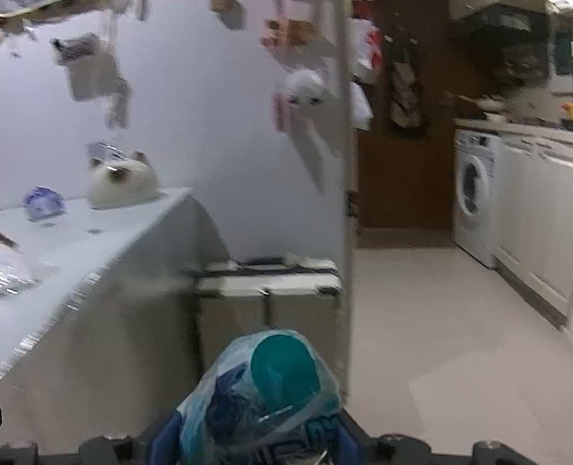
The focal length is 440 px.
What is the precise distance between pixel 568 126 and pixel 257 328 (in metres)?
1.647

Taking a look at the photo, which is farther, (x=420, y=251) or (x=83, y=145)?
(x=420, y=251)

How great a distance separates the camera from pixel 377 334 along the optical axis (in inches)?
73.52

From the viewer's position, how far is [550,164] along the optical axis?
180.0 cm

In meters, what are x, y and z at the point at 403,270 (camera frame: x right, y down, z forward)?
(0.708, 0.216, 2.596)

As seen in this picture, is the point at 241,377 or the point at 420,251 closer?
the point at 241,377

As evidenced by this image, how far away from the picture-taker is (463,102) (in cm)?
299.8

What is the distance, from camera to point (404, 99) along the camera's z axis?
121.67 inches

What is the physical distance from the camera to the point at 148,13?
1.051 meters

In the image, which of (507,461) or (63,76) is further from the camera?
(63,76)

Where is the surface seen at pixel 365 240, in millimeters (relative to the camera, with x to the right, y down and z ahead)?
(575, 50, 3180)

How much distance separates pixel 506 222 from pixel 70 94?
2251mm

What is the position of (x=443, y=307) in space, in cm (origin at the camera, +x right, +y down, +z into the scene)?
(78.8, 35.3, 207.9)

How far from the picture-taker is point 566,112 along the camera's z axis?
5.416ft

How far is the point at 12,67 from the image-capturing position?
1.076 m

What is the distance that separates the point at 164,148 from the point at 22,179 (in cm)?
47.2

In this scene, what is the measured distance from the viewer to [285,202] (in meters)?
1.185

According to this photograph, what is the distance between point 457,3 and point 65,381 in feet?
11.043

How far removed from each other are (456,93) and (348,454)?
3.428 m

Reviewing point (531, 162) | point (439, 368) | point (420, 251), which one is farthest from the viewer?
point (420, 251)

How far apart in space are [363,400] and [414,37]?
268.3 centimetres

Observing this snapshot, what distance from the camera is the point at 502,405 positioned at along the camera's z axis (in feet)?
4.335

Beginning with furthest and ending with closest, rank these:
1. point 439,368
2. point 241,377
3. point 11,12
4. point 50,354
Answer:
point 439,368 > point 11,12 > point 50,354 > point 241,377
